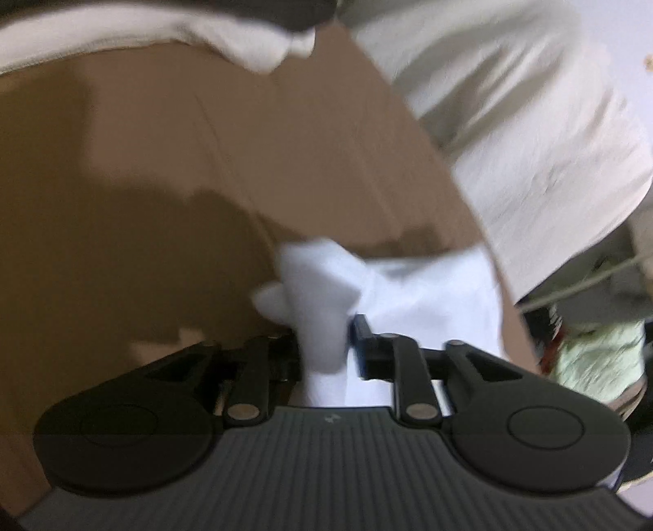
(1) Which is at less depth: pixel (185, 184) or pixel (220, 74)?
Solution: Pixel (185, 184).
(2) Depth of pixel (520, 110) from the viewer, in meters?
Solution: 0.450 meters.
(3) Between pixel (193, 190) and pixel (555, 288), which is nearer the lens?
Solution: Pixel (193, 190).
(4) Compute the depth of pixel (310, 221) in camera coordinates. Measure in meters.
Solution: 0.201 meters.
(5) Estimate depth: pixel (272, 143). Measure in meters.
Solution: 0.202 meters.
